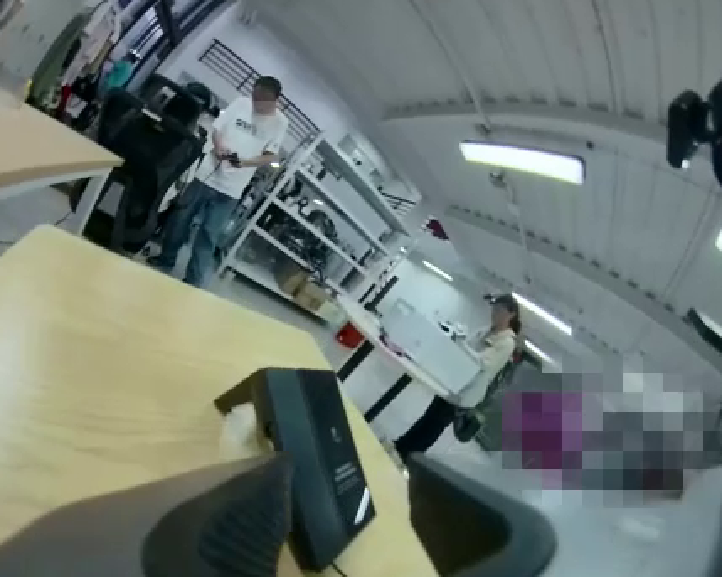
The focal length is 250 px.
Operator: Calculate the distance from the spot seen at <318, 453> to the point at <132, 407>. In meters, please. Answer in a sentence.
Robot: The actual distance between the spot seen at <318, 453> and the point at <132, 407> is close to 0.19 m.
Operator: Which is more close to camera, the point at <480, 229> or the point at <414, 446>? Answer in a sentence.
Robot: Comparing how far the point at <480, 229> and the point at <414, 446> are from the camera, the nearer is the point at <414, 446>.
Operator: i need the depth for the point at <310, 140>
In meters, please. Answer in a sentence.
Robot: In this image, the depth of the point at <310, 140> is roughly 2.74 m.
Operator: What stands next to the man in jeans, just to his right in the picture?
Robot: A white shelving rack
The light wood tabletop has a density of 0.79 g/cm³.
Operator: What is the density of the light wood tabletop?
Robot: The tabletop's density is 0.79 g/cm³.
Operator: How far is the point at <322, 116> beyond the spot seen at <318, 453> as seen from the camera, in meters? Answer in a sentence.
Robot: Relative to the camera, the point at <322, 116> is deeper than the spot seen at <318, 453> by 7.51 m.
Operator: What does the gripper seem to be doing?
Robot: Picking up or placing a black box
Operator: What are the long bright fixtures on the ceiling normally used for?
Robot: Lighting the room
